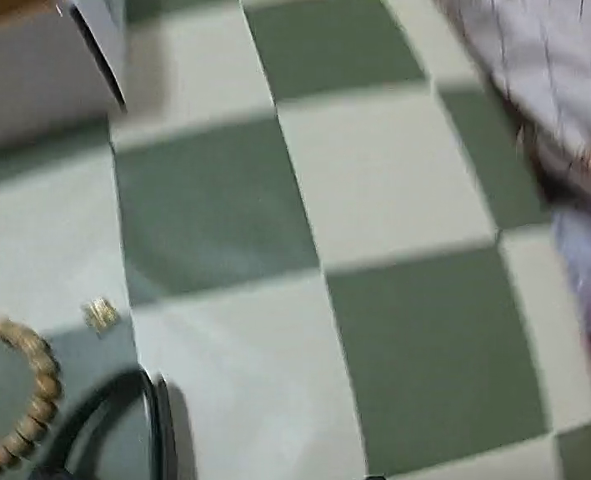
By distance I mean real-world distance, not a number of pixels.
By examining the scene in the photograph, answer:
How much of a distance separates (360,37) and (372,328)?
151mm

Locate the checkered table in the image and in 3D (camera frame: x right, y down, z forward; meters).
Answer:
[306,187], at (0.005, -0.022, 0.214)

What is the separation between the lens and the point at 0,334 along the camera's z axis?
0.187 meters

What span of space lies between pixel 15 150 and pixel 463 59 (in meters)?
0.228

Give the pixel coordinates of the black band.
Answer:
(122, 469)

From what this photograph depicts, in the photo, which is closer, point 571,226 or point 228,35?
point 228,35

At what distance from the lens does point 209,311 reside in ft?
0.632

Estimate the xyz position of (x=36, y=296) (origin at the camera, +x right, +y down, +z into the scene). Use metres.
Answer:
(-0.109, 0.021, 0.197)

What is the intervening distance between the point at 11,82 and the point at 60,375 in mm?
130

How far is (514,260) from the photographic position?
20.1cm

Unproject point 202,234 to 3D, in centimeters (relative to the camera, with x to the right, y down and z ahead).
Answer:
(-3.7, -0.2, 20.6)

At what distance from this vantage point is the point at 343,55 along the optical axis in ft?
0.801

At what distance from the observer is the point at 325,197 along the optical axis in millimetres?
212

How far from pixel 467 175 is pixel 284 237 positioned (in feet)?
0.280

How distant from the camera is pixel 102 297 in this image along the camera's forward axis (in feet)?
0.643

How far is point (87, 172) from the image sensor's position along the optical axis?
0.722 ft

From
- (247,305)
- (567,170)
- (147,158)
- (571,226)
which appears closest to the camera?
(247,305)

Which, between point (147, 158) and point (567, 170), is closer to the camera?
point (147, 158)

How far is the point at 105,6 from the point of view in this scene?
214mm
